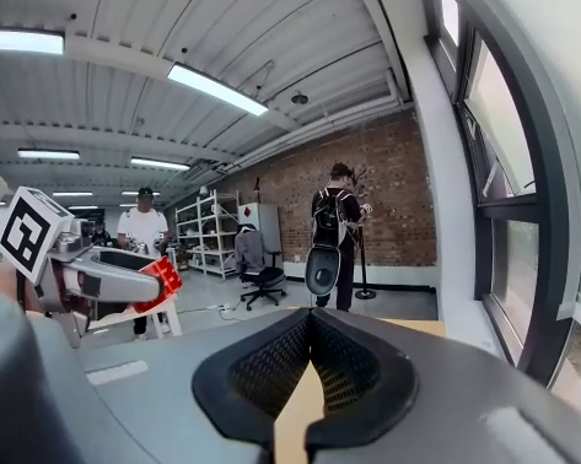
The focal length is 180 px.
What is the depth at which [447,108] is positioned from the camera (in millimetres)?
935

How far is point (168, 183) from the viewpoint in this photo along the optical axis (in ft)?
17.716

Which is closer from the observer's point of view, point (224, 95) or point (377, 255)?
point (224, 95)

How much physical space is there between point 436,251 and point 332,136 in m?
2.392

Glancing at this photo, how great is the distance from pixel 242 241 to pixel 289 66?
7.792ft

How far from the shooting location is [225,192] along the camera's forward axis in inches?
192.16

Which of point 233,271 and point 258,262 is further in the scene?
point 233,271

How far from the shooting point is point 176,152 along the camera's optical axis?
332.7 cm

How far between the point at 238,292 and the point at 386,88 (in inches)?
160.49

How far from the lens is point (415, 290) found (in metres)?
2.232

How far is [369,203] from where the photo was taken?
8.376 ft

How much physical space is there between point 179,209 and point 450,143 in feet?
23.367

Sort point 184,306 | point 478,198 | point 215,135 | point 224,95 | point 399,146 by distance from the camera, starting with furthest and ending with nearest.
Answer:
point 215,135 → point 184,306 → point 399,146 → point 224,95 → point 478,198

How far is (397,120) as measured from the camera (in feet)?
6.979

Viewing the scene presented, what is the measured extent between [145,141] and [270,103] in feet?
8.209

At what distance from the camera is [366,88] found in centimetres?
210.7

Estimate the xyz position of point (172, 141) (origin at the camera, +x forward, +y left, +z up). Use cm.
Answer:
(318.9, 241.1, 175.9)

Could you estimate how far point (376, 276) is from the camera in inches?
102.49

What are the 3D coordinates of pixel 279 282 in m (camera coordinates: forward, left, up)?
(3.305, 0.205, -0.919)

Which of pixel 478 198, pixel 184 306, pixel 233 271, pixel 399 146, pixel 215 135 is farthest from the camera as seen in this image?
pixel 233 271

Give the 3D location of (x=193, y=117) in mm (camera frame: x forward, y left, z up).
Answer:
(2520, 1606, 1808)

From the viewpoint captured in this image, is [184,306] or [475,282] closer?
[475,282]

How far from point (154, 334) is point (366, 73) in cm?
416.6
